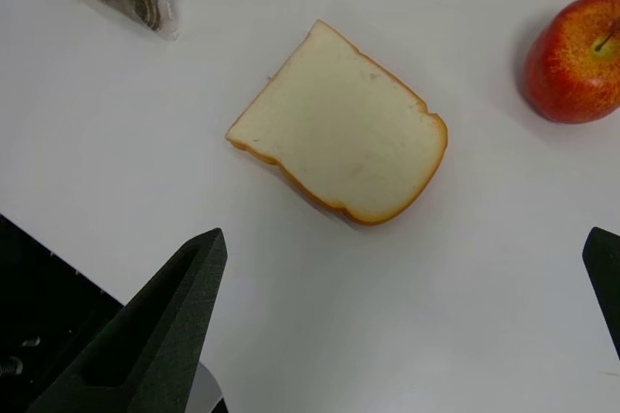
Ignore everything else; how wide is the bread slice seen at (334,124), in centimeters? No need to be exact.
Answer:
~13 cm
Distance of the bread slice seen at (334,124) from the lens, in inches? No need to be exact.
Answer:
~13 in
